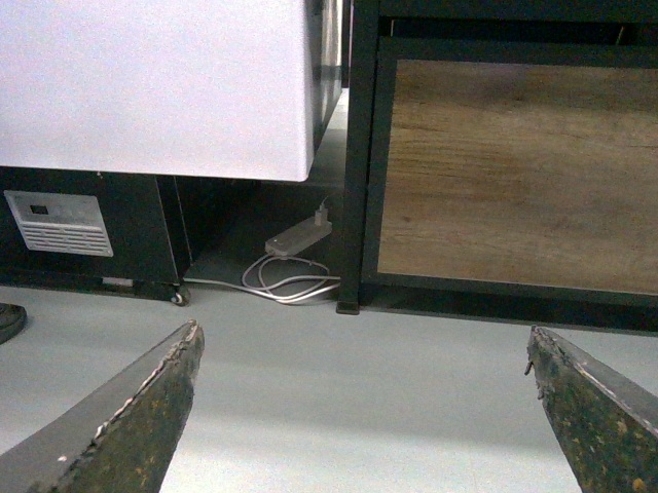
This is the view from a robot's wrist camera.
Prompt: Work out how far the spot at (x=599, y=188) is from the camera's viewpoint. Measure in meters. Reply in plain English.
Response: 0.697 meters.

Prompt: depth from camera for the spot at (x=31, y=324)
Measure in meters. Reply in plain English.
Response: That's 0.867 meters.

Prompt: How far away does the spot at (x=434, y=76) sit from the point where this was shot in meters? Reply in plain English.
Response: 0.639 meters or so.

